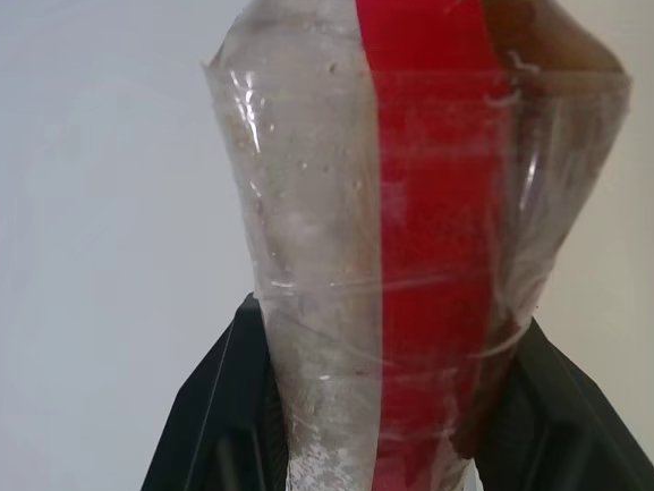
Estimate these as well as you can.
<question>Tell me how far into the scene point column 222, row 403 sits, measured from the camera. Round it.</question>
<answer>6 cm.</answer>
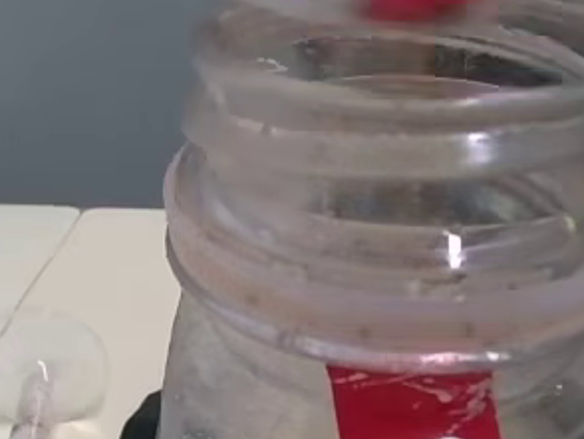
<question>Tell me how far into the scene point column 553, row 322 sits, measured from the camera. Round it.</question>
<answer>6 cm.</answer>
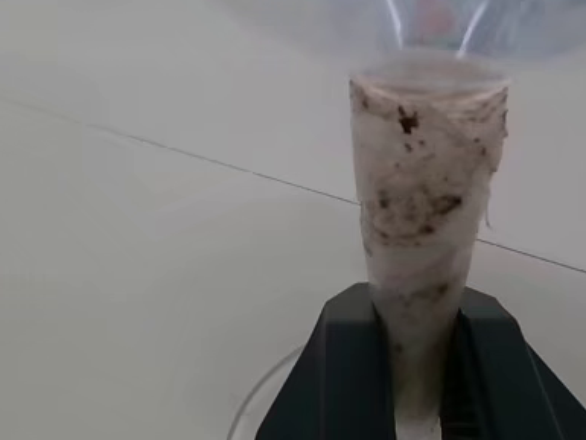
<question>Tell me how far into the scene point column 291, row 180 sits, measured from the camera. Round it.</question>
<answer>19 cm.</answer>
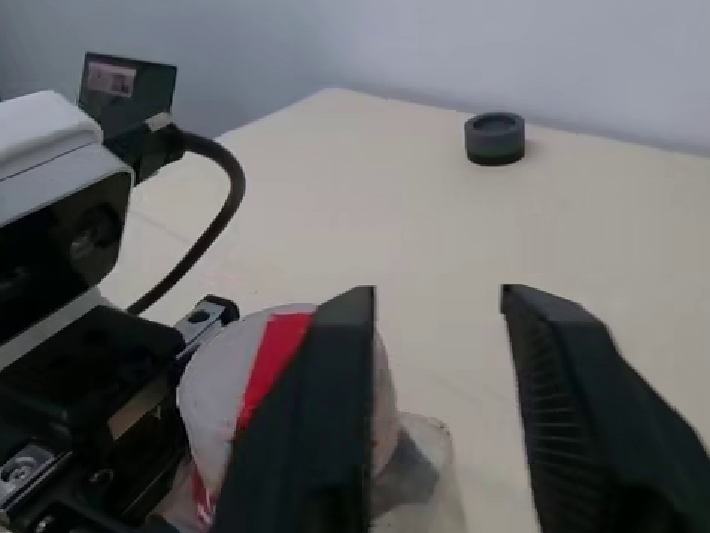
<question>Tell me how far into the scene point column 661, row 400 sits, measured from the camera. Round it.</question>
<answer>7 cm.</answer>
